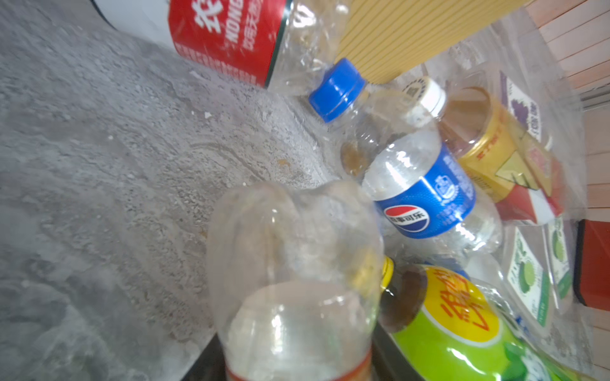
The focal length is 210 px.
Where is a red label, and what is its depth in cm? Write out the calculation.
Location: (225, 33)
Opposite edges: (168, 16), (276, 43)
Apparent size = sqrt((276 - 168)^2 + (43 - 16)^2) = 111 px
Physical size: about 3.8 cm
Depth = focal length * physical size / apparent size = 210 * 3.8 / 111 = 7.2 cm
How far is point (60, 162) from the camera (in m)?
0.094
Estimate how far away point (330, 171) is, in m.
0.158
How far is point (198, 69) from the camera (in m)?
0.122
